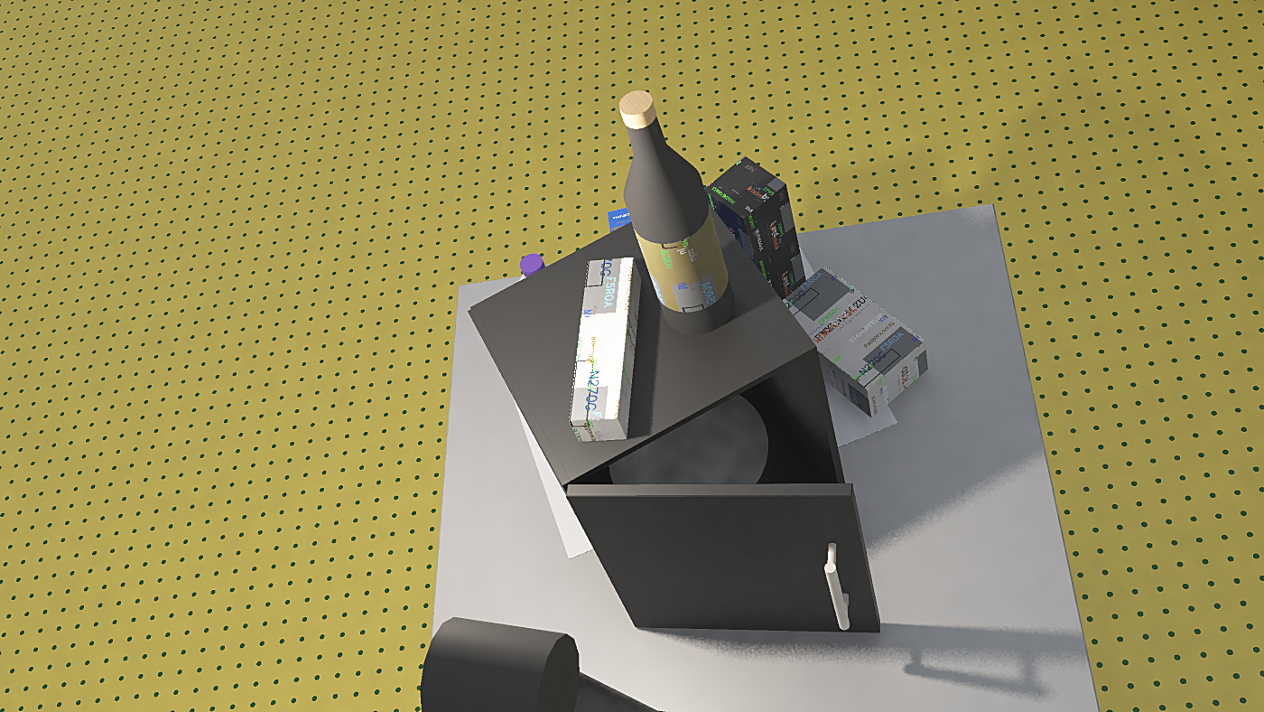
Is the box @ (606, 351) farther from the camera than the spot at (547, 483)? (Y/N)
N
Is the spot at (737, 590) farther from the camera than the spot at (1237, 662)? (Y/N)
N
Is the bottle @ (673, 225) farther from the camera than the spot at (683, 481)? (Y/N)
N
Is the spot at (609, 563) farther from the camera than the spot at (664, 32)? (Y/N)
N
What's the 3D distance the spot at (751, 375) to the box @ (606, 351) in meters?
about 0.15 meters
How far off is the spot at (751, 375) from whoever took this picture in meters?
about 1.43 meters
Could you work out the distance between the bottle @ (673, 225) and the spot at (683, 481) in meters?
about 0.48 meters
